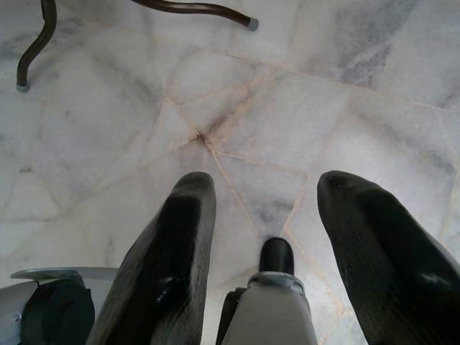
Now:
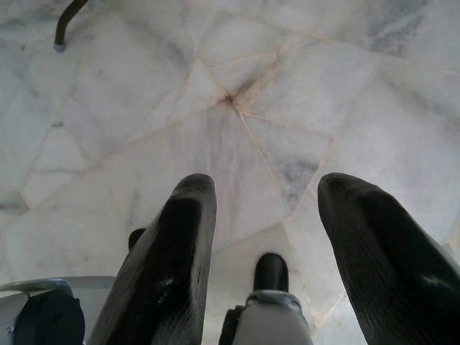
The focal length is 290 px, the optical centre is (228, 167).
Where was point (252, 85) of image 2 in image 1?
[223, 122]
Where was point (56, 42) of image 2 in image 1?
[18, 83]
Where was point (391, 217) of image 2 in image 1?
on the gripper
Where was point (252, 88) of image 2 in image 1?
[223, 125]
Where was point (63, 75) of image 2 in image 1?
[29, 116]
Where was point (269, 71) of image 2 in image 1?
[239, 107]
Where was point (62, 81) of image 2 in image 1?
[29, 123]
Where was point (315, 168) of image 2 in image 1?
[290, 207]
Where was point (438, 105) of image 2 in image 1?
[410, 137]
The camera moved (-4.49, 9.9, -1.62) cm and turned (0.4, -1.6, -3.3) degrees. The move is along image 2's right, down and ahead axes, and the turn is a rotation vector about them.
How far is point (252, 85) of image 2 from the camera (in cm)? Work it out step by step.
Match in image 1: (223, 122)
Lens distortion: small
With the camera's turn undone = (223, 122) rotated by (-0.4, 1.6, 3.3) degrees = (234, 124)
Shift in y = 124 - 85 = 39 px
Pixels from centre = 124 - 167 = -43 px
Depth = (focal length × move down - pixels from centre × move ahead) / shift = (290 × 9.9 - (-43) × (-1.62)) / 39 = (2871 - 69.66) / 39 = 2801.34 / 39 = 71.8 cm
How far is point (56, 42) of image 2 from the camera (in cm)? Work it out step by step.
Match in image 1: (18, 83)
Lens distortion: small
With the camera's turn undone = (18, 83) rotated by (-0.4, 1.6, 3.3) degrees = (35, 75)
Shift in y = 75 - 42 = 33 px
Pixels from centre = 75 - 167 = -92 px
Depth = (focal length × move down - pixels from centre × move ahead) / shift = (290 × 9.9 - (-92) × (-1.62)) / 33 = (2871 - 149.04) / 33 = 2721.96 / 33 = 82.5 cm
